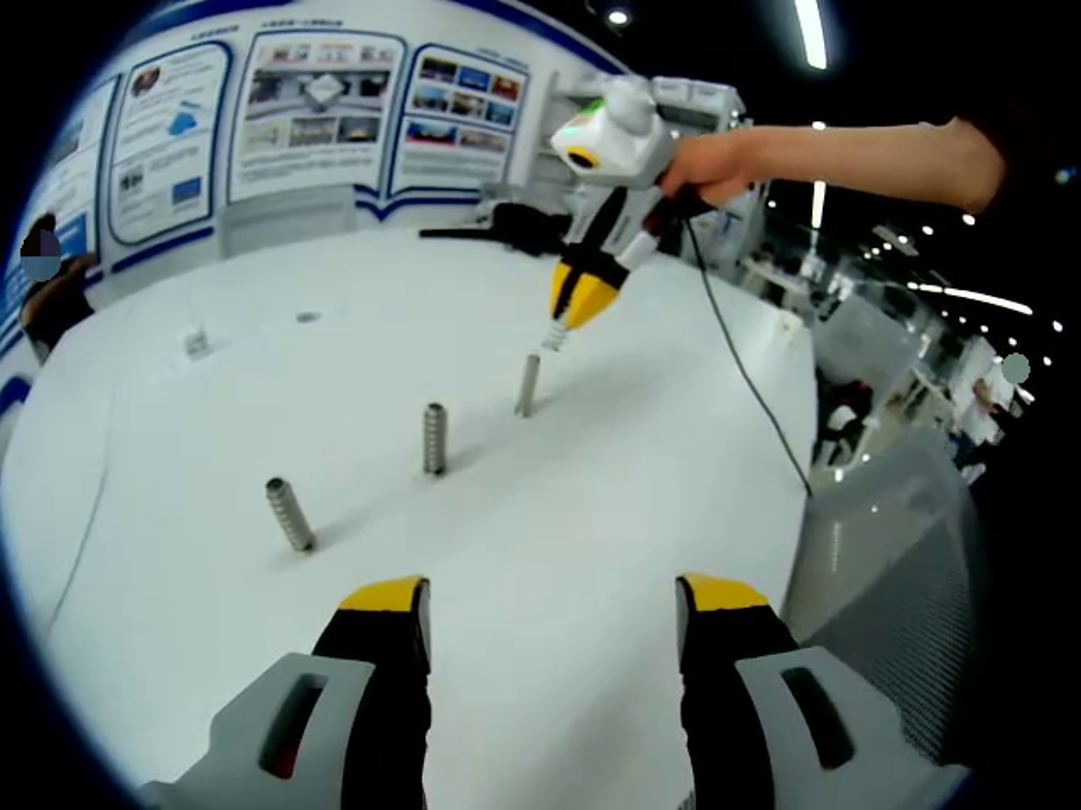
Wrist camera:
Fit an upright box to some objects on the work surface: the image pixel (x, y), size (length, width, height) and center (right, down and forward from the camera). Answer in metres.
1. metal spring: [281, 498]; [0.017, 0.010, 0.057]; [-0.137, 0.064, 0.157] m
2. metal spring: [434, 415]; [0.015, 0.008, 0.055]; [-0.071, 0.027, 0.233] m

